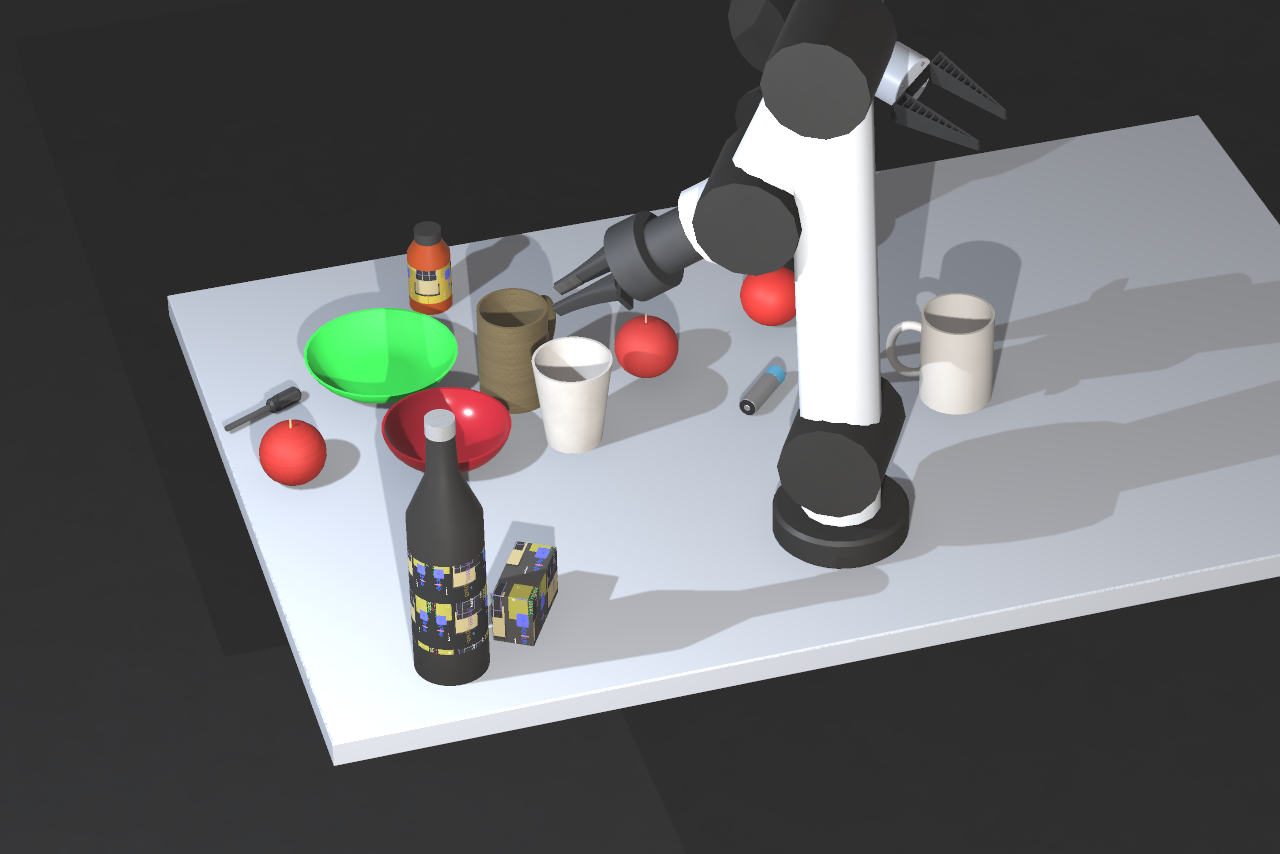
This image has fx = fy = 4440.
**What is the true 3D distance from the bottle at column 429, row 270 to pixel column 221, row 350?**
0.24 m

**What is the true 3D distance from the box at column 524, row 593 to the bowl at column 472, row 422?**
0.36 m

**What is the true 3D distance from pixel column 843, row 631 to pixel column 358, row 435?**
0.61 m

**What is the true 3D distance from pixel column 849, row 178 to pixel column 334, row 371?**
0.77 m

**What is the true 3D distance from pixel column 522, row 322 to pixel column 477, row 569?**
0.52 m

